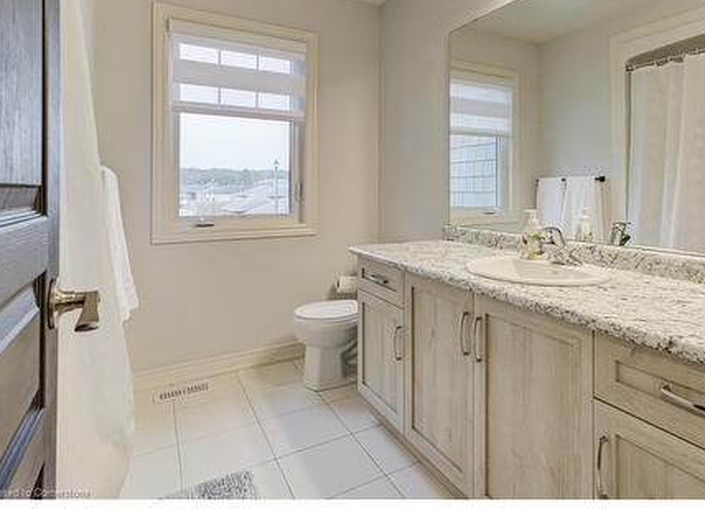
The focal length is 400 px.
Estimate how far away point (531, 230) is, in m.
1.675
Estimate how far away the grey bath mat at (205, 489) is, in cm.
146.3
